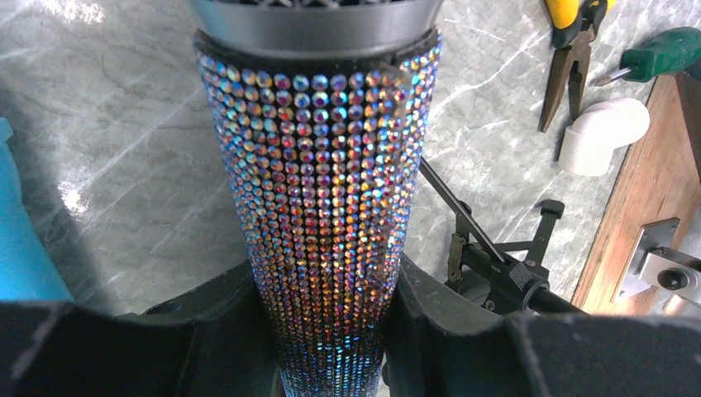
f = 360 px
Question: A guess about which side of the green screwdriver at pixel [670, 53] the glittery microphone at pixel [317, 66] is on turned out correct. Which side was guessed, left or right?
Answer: left

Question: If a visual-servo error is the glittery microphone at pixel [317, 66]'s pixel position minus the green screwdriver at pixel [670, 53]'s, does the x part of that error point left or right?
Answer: left

